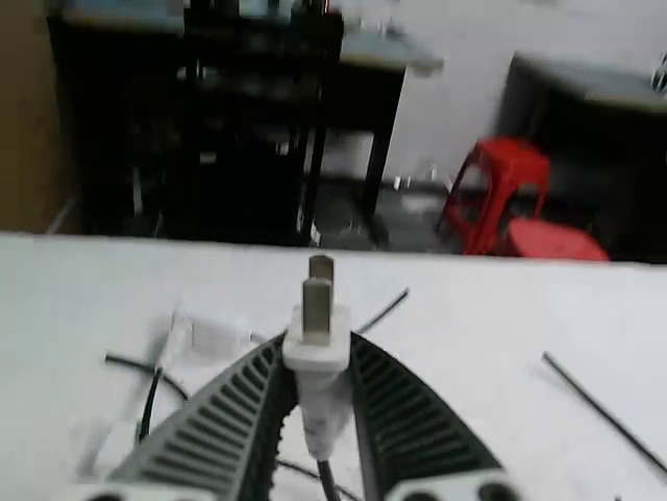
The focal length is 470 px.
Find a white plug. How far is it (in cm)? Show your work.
Pixel: (316, 344)
Endpoints: (284, 358), (349, 358)
Size in pixels = 349 - 284 = 65 px
Actual size ≈ 1.5 cm
Distance from the camera = focal length × actual size / size in pixels = 470 × 1.5 / 65 = 10.8 cm
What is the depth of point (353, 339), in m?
0.121
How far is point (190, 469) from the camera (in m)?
0.081
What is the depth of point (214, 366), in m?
0.323
